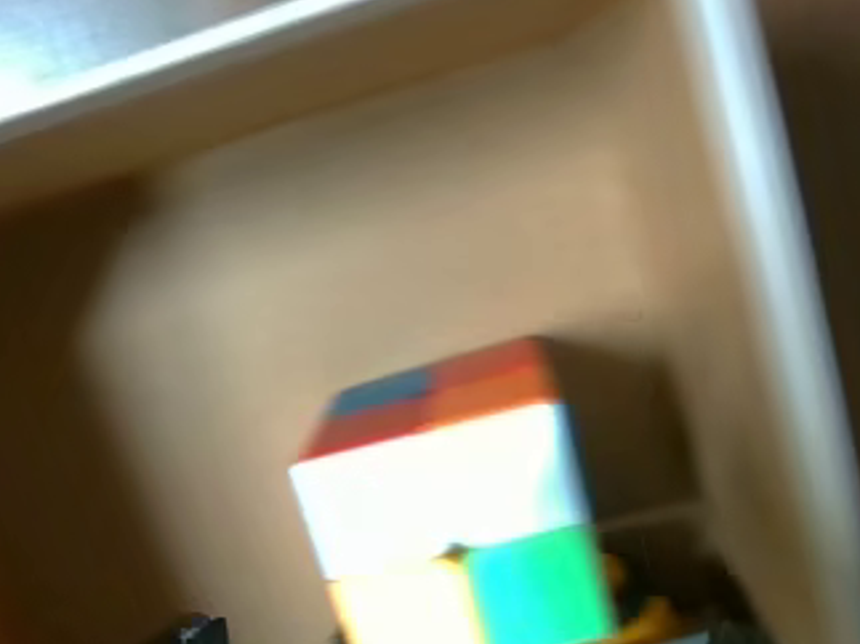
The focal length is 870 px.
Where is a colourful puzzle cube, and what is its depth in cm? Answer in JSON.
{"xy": [435, 475], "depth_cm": 16.7}
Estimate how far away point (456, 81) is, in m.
0.19
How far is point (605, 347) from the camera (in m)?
0.21
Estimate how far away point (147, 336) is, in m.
0.21
